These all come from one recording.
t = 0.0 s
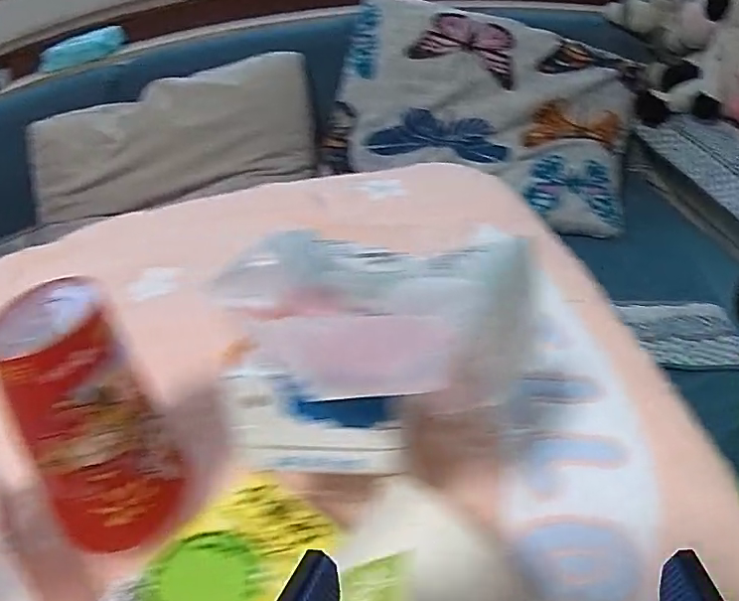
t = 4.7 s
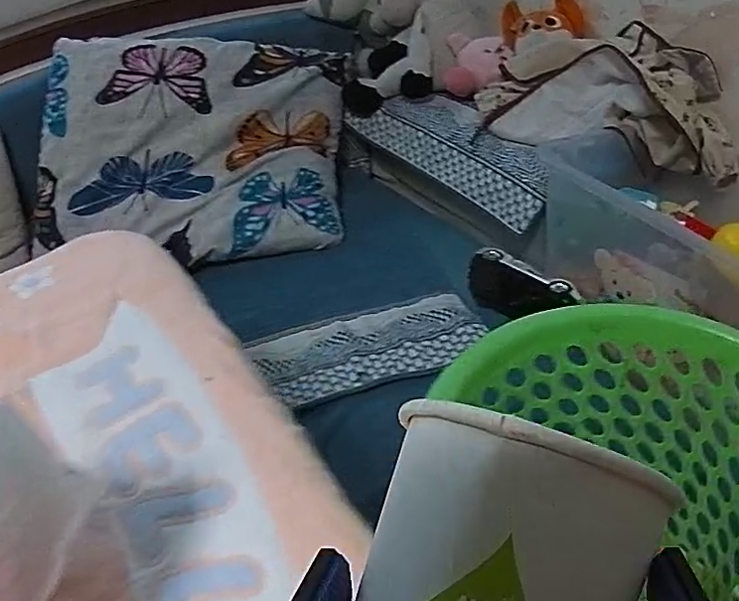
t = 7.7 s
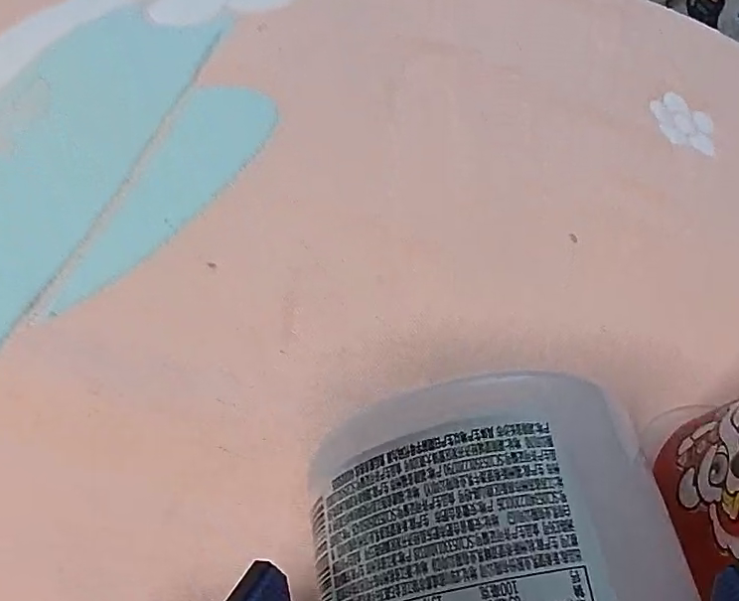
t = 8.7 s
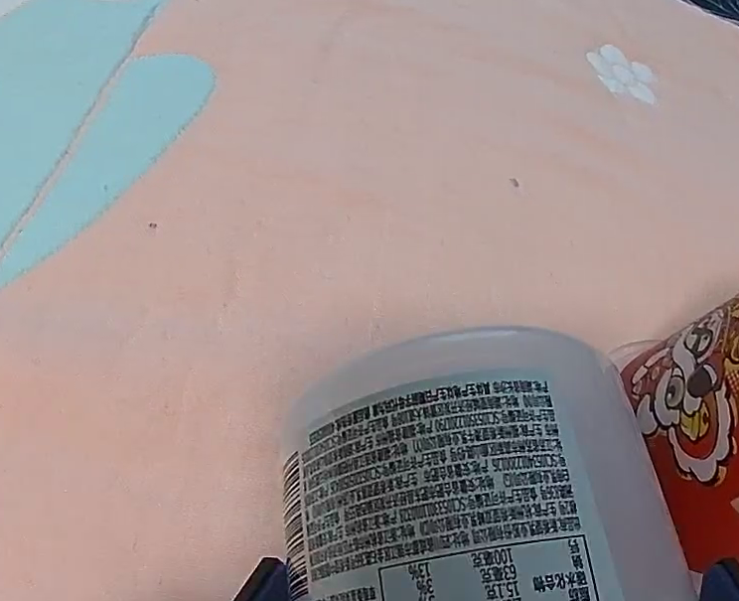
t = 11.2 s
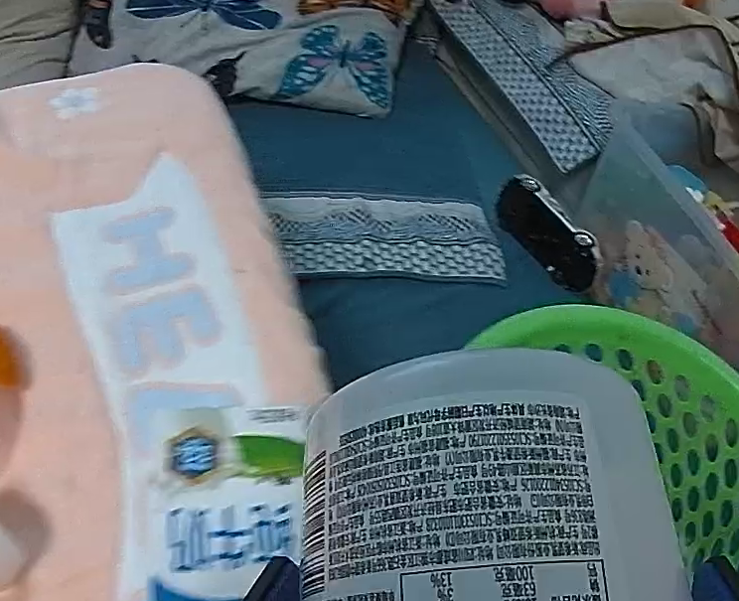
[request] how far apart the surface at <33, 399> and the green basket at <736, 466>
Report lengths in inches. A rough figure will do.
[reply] ~17 in
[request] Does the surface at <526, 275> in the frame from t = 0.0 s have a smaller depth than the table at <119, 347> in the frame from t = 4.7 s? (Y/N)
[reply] Y
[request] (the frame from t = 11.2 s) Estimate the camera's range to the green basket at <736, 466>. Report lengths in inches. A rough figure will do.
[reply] ~14 in
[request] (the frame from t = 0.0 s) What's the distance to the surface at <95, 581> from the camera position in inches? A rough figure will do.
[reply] ~10 in
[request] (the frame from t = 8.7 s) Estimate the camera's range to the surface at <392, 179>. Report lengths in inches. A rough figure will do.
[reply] ~9 in
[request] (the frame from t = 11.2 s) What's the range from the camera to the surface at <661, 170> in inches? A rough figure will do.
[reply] ~25 in
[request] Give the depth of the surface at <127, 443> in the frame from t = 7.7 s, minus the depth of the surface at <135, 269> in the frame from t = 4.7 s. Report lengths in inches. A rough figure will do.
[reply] -11 in
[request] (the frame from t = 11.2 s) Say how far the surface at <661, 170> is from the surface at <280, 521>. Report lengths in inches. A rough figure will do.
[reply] ~24 in
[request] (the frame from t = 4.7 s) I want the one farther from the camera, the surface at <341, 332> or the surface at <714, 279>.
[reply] the surface at <341, 332>
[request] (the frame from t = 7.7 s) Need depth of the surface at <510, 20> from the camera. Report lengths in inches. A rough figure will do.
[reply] ~12 in
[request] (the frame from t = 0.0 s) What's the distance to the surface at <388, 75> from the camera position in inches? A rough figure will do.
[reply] ~44 in
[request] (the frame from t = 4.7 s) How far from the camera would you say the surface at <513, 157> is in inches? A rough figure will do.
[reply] ~37 in
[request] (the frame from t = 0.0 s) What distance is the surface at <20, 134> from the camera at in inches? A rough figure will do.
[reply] ~45 in
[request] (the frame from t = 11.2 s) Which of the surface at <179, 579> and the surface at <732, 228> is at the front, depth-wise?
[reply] the surface at <179, 579>
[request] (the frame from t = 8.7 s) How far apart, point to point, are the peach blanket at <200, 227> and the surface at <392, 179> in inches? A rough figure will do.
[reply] ~3 in
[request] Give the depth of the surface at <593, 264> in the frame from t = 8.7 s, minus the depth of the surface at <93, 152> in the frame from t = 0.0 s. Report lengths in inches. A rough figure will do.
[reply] -35 in
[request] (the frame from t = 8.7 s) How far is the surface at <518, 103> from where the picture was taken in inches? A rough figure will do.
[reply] ~10 in
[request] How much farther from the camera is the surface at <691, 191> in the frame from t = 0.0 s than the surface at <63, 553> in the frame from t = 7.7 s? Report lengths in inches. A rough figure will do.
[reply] 37 in
